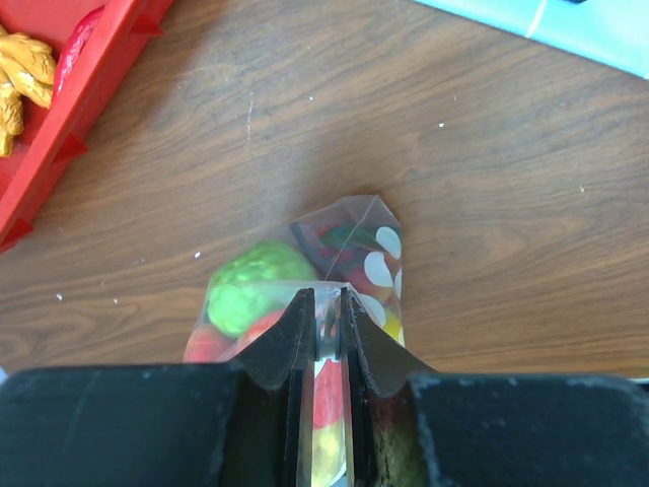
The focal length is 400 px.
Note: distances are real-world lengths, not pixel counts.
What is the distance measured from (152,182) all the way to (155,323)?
190 millimetres

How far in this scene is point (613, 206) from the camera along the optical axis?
1.011 feet

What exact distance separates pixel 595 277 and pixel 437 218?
144 mm

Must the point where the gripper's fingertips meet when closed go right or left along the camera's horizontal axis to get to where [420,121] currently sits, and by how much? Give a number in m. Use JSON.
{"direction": "right", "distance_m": 0.070}

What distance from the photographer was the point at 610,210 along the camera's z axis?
310 millimetres

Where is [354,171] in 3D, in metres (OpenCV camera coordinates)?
(0.019, -0.067, 0.344)

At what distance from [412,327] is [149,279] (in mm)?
301

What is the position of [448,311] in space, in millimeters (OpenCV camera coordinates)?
(113, 60, 388)

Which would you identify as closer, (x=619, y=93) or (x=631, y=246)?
(x=619, y=93)

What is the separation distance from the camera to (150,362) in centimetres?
53.2

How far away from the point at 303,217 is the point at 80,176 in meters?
0.244

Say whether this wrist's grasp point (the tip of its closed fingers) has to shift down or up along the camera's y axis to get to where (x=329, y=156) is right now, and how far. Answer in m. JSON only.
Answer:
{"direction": "up", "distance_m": 0.098}

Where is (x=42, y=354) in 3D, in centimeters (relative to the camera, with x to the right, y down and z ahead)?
(-43.0, 15.5, 58.3)

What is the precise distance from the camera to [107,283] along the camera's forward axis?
47.9 cm

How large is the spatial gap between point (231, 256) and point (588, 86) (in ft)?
1.113

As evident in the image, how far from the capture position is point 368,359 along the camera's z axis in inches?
3.31

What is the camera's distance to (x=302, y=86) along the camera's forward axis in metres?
0.320

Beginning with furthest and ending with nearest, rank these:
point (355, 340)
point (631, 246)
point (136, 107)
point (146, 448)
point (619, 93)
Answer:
1. point (136, 107)
2. point (631, 246)
3. point (619, 93)
4. point (355, 340)
5. point (146, 448)

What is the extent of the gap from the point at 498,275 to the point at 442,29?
0.208m

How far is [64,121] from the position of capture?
296 mm

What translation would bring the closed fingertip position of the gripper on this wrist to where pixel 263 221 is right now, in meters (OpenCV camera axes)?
(-0.066, -0.045, 0.238)

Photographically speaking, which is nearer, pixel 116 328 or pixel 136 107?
pixel 136 107

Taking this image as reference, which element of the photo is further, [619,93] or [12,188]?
[12,188]

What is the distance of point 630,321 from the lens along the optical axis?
350 mm

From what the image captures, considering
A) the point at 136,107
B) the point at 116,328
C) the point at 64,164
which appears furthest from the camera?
the point at 116,328

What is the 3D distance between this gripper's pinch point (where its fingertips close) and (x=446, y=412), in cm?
11.7

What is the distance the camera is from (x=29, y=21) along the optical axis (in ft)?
1.127
